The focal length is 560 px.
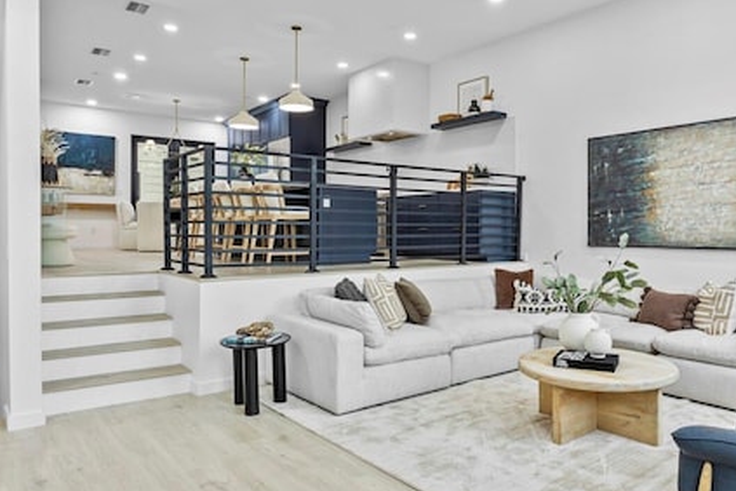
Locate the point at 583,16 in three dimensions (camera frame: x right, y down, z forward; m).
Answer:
(2.25, -2.37, 5.56)

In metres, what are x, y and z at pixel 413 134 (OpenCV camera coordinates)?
(0.66, -1.55, 7.76)

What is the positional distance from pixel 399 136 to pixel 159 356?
466 centimetres

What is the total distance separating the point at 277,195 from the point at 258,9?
2199 mm

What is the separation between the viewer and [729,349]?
3600 mm

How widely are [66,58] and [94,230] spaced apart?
12.9 ft

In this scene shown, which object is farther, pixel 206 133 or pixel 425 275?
pixel 206 133

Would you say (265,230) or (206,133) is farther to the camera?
(206,133)

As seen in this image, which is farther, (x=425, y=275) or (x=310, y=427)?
(x=425, y=275)

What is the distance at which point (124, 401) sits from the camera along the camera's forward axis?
4.13 metres

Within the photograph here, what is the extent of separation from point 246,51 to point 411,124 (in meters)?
2.34

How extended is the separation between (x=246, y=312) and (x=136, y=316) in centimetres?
111

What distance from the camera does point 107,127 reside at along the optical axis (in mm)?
10708

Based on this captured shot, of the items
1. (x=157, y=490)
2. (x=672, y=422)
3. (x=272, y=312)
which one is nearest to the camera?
(x=157, y=490)

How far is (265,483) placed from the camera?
279cm

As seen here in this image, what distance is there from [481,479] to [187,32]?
601 cm

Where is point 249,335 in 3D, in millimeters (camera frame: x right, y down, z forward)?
(-811, 624, 3977)

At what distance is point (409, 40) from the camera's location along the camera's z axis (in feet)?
22.0

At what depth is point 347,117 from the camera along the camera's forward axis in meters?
9.15

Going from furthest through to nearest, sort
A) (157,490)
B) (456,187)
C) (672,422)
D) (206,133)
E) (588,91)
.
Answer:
(206,133), (456,187), (588,91), (672,422), (157,490)

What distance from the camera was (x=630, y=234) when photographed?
16.9 feet

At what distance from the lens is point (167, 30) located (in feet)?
21.8

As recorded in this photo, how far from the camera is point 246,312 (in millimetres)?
4537
